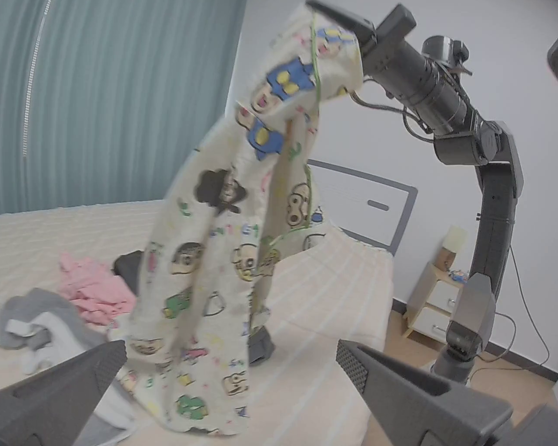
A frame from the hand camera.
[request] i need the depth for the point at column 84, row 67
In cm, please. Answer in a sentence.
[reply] Relative to the camera, the point at column 84, row 67 sits at a depth of 85.7 centimeters.
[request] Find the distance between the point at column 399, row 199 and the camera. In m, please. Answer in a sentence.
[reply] The distance between the lens and the point at column 399, row 199 is 1.472 meters.
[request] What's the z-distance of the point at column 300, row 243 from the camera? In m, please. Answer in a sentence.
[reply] From where the picture was taken, the point at column 300, row 243 is about 0.237 meters away.
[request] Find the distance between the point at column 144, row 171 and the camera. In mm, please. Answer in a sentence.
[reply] From where the picture was taken, the point at column 144, row 171 is about 1523 millimeters away.
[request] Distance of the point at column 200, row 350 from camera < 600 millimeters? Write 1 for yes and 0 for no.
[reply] 1
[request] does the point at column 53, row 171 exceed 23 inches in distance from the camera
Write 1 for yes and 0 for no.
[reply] 1
